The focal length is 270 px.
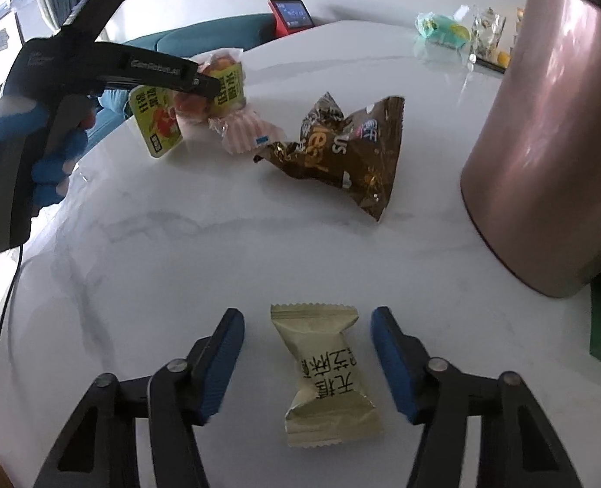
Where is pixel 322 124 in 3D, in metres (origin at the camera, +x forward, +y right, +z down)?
(0.156, 0.013, -0.075)

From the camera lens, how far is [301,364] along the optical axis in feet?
0.321

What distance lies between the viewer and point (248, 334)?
124mm

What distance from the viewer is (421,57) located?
0.360m

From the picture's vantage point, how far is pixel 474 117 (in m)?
0.236

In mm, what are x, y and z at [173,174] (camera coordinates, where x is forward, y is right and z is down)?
(194, -103, -56)

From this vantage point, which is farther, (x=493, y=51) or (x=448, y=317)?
(x=493, y=51)

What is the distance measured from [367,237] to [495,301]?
8.8cm

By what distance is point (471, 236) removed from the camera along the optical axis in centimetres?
14.7

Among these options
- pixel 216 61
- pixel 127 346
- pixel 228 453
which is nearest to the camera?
pixel 228 453

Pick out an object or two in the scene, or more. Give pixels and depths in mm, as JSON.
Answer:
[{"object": "beige wrapped candy", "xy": [326, 372], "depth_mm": 93}]

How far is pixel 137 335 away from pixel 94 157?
0.798 feet

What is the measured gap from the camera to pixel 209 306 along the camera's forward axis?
0.132 metres

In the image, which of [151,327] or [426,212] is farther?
[426,212]

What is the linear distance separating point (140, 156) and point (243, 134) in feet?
0.380

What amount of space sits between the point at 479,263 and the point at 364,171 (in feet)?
0.296

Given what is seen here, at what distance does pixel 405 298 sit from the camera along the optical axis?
12.9 centimetres

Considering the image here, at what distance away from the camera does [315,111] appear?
0.163 meters
